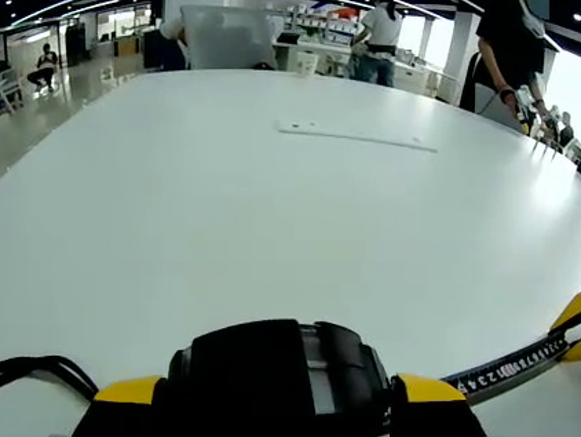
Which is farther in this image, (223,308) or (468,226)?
(468,226)

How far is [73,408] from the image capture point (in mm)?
107

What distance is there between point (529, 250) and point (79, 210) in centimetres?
54.4

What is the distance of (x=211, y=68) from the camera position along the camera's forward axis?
94.1 cm

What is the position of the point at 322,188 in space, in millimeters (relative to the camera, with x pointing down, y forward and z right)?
(-34, 321, 36)

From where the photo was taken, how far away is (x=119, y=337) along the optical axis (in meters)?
0.154

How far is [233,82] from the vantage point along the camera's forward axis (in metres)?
0.729

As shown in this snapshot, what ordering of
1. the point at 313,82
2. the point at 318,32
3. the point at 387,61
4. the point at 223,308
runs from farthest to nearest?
the point at 318,32
the point at 387,61
the point at 313,82
the point at 223,308

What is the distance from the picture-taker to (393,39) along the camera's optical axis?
2.225 meters

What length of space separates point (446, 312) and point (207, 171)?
28.3 centimetres

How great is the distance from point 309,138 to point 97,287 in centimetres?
35.2

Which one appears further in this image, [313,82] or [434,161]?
[313,82]

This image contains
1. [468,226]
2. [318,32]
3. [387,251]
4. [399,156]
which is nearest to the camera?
[387,251]

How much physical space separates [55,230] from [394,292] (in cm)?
32.2

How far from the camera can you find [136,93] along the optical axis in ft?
2.086

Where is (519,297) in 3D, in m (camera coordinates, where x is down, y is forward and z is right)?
(0.073, 0.219, 0.233)

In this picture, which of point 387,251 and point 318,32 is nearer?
point 387,251

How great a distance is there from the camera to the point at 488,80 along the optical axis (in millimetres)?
1061

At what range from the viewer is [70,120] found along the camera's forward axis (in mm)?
490

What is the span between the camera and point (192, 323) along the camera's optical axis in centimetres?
17.3

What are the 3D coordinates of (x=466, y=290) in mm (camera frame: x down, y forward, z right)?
(61, 221, 158)

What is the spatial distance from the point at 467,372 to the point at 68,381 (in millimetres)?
246

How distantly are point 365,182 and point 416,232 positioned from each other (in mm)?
95
